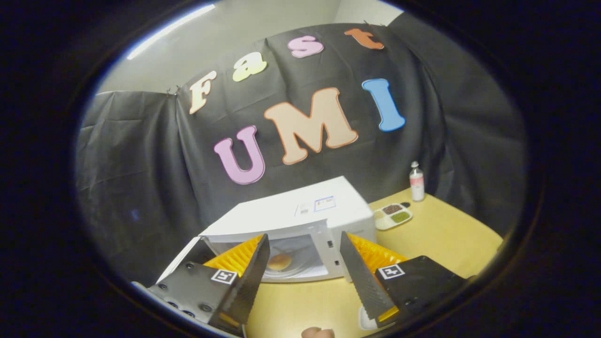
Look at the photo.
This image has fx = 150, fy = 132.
Point to the microwave.
<291, 218>
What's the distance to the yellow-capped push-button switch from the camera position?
I can't spot any yellow-capped push-button switch.
Locate the small bottle and estimate the distance from the camera (meters).
<416, 182>, 0.499 m
